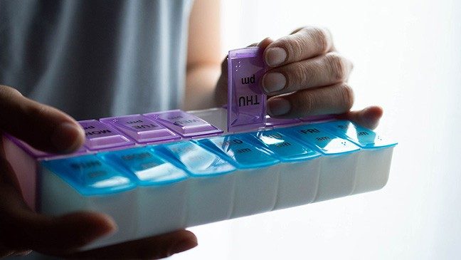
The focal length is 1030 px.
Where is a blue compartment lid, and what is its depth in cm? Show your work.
Position in the image: (89, 175)
Opposite edges: (41, 162), (135, 186)
Span in the image = √((135 − 41)² + (186 − 162)²) = 97 px
True span ≈ 4.2 cm
Depth = focal length × true span / span in the image = 1030 × 4.2 / 97 = 44.6 cm
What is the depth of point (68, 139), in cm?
43.4
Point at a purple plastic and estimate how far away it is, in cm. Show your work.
Position in the image: (245, 90)
Opposite edges: (245, 130), (246, 48)
Span in the image = √((246 − 245)² + (130 − 48)²) = 82 px
True span ≈ 4.1 cm
Depth = focal length × true span / span in the image = 1030 × 4.1 / 82 = 51.5 cm
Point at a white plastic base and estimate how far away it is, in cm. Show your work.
Position in the image: (218, 191)
Opposite edges: (42, 211), (386, 172)
Span in the image = √((386 − 42)² + (211 − 172)²) = 346 px
True span ≈ 15.8 cm
Depth = focal length × true span / span in the image = 1030 × 15.8 / 346 = 47.0 cm
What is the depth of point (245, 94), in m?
0.52
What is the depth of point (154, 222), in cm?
45.1
